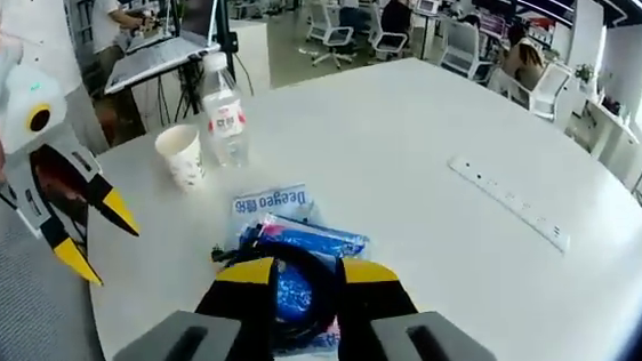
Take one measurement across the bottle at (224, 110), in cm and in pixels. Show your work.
True span ~ 4.9 cm
Opposite edges: (206, 114), (241, 107)
Span in pixels = sqrt((241 - 206)**2 + (114 - 107)**2) = 36 px
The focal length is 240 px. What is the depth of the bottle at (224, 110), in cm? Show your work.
Distance = focal length * true span / span in pixels = 240 * 4.9 / 36 = 32.7 cm
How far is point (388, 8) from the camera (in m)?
2.499
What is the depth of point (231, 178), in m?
0.349
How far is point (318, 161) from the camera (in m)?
0.379
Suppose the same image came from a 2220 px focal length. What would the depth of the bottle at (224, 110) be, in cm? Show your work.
Distance = focal length * true span / span in pixels = 2220 * 4.9 / 36 = 302.2 cm
